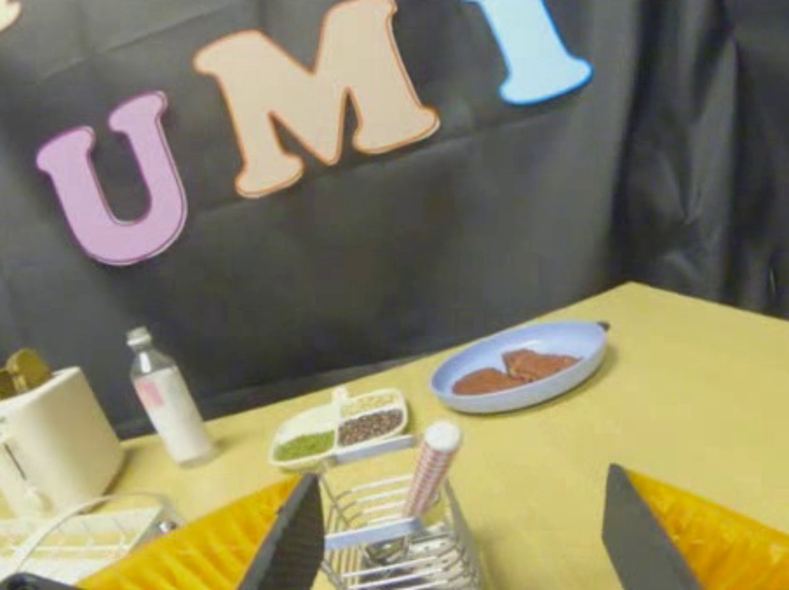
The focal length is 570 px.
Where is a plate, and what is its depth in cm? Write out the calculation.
Position in the image: (559, 336)
Opposite edges: (438, 395), (605, 339)
Size in the image = sqrt((605 - 438)**2 + (395 - 339)**2) = 176 px
Actual size ~ 20.1 cm
Distance = focal length * actual size / size in the image = 570 * 20.1 / 176 = 65.1 cm
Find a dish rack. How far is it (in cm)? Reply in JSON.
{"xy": [389, 583], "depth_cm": 26.0}
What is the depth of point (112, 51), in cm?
84.6
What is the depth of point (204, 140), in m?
0.908
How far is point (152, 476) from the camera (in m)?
0.574
